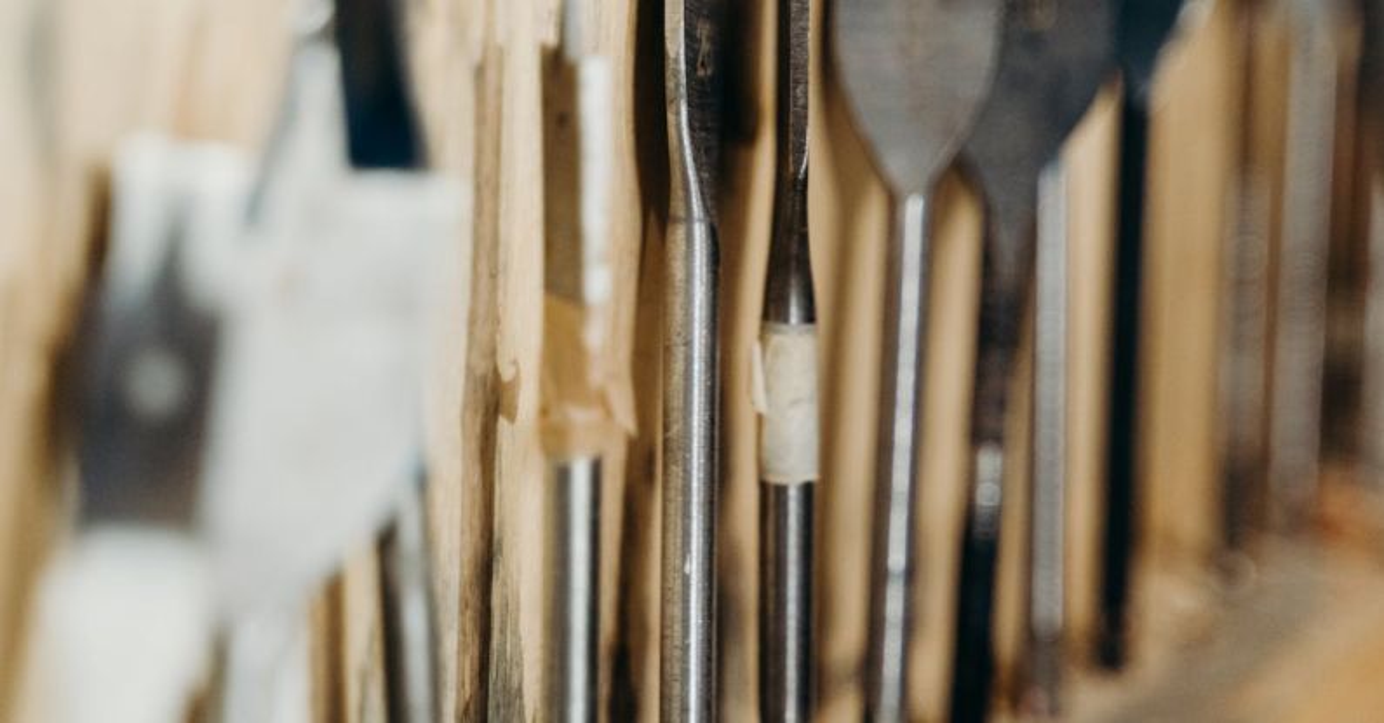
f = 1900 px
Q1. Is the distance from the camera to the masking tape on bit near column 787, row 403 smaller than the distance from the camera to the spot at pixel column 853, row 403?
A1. yes

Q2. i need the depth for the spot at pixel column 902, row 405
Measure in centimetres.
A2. 25.3 cm

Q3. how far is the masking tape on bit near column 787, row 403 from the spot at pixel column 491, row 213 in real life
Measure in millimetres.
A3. 44 mm

